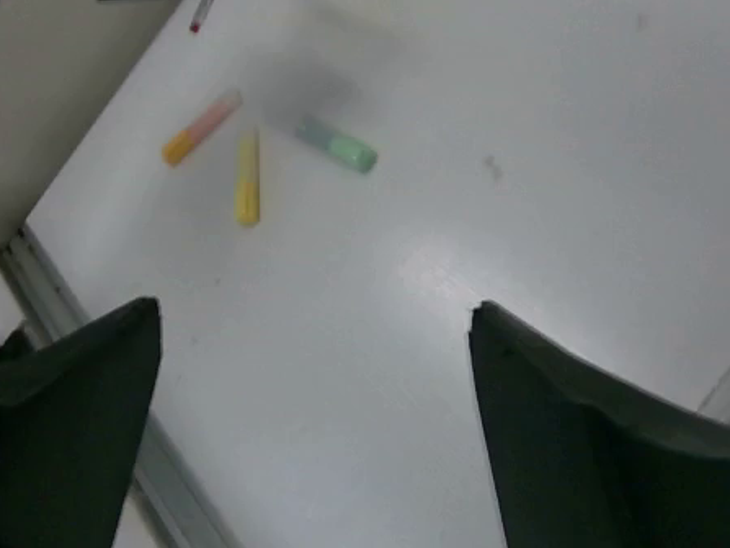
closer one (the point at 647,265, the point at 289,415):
The point at 647,265.
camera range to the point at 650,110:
49 cm.
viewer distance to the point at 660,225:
47 cm.
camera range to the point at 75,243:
80 cm.
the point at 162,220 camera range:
73 cm.
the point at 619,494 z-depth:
7 cm.
